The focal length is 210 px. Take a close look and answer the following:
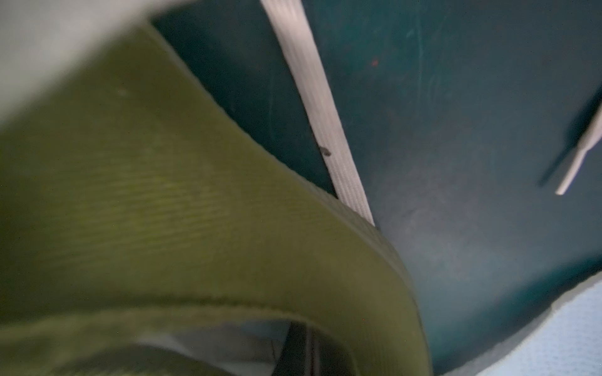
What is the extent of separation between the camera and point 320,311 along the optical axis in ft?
0.221

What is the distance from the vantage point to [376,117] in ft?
0.309

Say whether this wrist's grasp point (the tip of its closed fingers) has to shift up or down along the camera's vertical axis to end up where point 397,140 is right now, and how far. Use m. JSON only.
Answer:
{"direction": "up", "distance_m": 0.070}

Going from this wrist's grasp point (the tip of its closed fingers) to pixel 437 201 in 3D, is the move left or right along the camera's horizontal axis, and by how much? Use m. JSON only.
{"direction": "right", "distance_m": 0.068}

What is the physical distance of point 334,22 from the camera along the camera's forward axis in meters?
0.082

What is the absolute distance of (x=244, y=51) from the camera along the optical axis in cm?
8.4

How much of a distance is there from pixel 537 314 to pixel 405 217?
0.388 feet

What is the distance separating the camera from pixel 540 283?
128mm

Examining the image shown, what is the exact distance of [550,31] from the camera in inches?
3.37

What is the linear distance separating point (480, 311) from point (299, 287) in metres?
0.140

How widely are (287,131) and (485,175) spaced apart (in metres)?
0.099

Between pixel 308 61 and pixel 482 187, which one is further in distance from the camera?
pixel 482 187

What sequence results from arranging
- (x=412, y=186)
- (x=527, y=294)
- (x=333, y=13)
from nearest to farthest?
(x=333, y=13), (x=412, y=186), (x=527, y=294)

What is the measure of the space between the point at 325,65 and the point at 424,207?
0.081 meters

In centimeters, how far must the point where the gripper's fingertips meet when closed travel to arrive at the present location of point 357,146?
7.2

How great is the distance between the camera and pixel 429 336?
0.460 ft

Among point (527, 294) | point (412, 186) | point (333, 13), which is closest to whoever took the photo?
point (333, 13)

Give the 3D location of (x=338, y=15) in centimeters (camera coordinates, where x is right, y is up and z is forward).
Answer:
(1.3, 6.1, 8.1)

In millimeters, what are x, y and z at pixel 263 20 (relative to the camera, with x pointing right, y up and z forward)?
(-16, 59, 81)

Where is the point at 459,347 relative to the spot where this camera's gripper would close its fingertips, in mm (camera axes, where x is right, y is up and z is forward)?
(106, -53, 49)

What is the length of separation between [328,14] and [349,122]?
0.039 metres

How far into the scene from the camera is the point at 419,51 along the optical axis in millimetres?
86

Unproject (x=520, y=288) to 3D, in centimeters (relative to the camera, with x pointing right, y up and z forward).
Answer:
(13.2, -5.9, 12.9)

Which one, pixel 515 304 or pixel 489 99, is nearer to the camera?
pixel 489 99

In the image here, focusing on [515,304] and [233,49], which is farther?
[515,304]

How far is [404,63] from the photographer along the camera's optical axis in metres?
0.087
